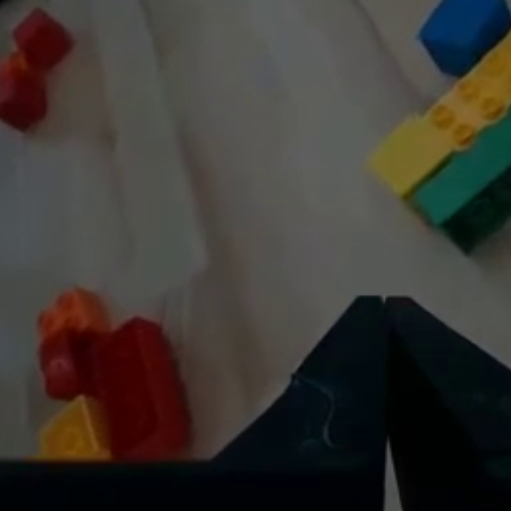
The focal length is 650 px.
Q: From the camera's perspective, is 'to the right of the yellow brick at column 414, row 150' a wrong description of where the green brick at column 494, row 176 is?
A: No.
Q: Suppose the image is mirrored top-to-bottom; is the yellow brick at column 414, row 150 then positioned higher in it than the blue cube at column 468, row 26?
A: Yes.
Q: Cutting the photo along a vertical line between the green brick at column 494, row 176 and the yellow brick at column 414, row 150, which half, right or left, would the green brick at column 494, row 176 end up in?
A: Right.
Q: With pixel rows counted downward from the top edge, which has the smaller row number, the blue cube at column 468, row 26 or the yellow brick at column 414, row 150?
A: The blue cube.
